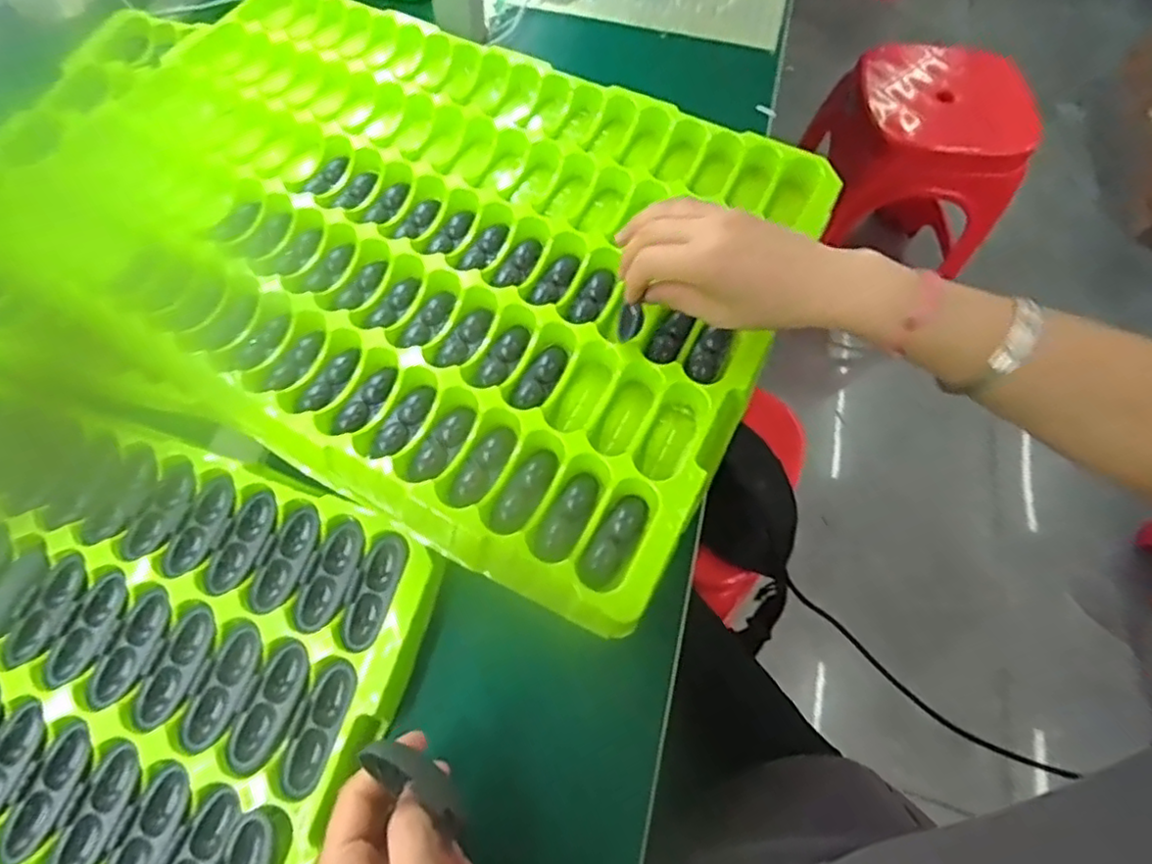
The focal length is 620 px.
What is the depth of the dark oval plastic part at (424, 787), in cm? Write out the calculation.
Endpoints: (360, 751), (462, 832)
Actual size ≈ 6.2 cm
Size in pixels = √((462 − 360)² + (832 − 751)²) = 130 px
Depth = focal length × actual size ÷ size in pixels = 620 × 6.2 ÷ 130 = 29.6 cm
